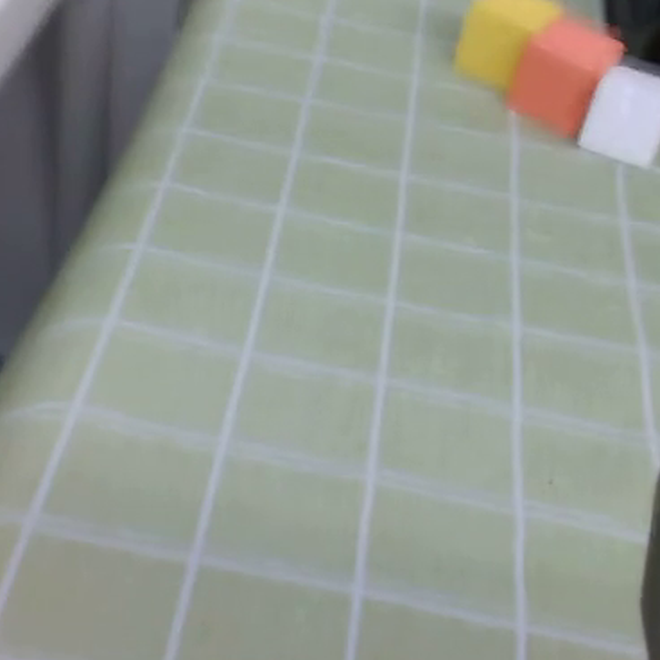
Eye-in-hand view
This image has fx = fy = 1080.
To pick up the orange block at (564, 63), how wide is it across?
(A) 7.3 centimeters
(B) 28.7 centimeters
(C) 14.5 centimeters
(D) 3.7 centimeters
D
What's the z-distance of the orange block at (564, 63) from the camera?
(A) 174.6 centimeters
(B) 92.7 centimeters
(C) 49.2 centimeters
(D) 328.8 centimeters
C
